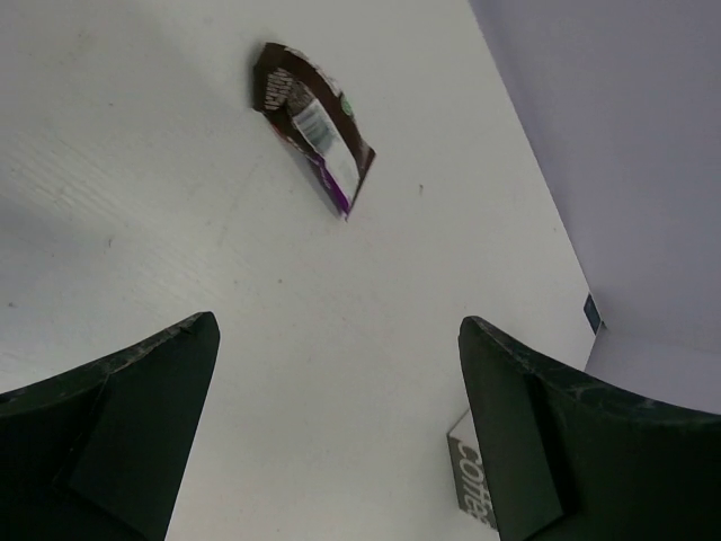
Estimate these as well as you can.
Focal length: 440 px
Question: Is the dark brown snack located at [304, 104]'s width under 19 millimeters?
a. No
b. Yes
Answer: a. No

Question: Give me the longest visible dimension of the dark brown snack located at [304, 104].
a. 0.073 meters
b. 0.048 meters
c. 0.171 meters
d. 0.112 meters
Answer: d. 0.112 meters

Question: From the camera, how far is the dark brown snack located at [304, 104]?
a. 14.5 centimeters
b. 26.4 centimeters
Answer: b. 26.4 centimeters

